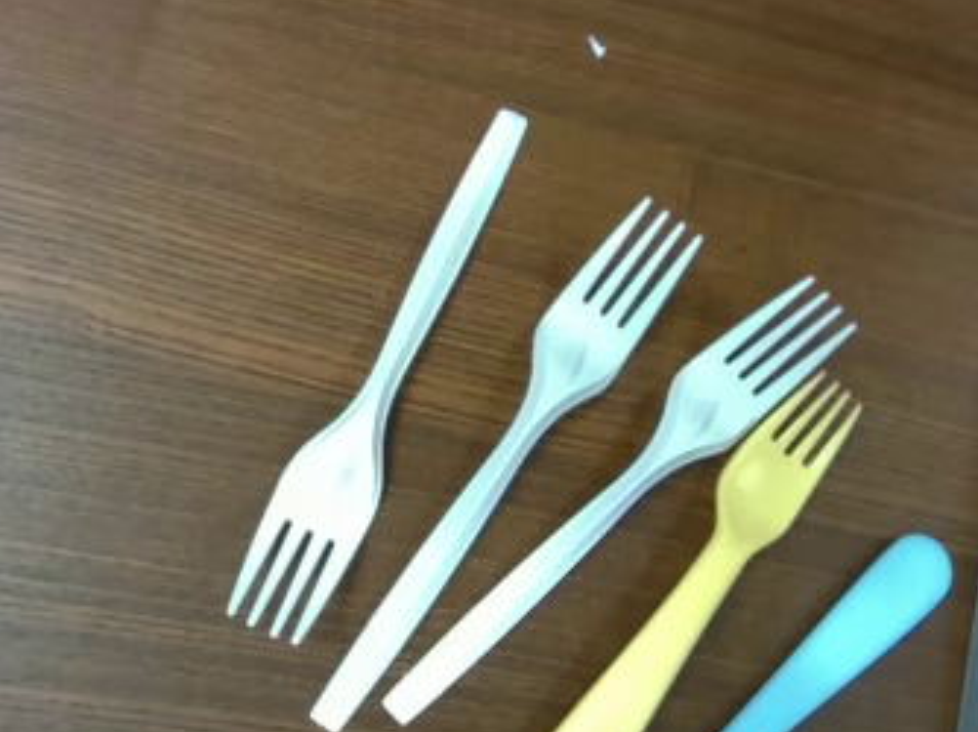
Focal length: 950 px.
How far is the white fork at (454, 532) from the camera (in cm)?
27.4
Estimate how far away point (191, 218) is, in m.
0.26
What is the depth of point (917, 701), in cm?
28.0
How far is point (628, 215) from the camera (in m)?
0.28
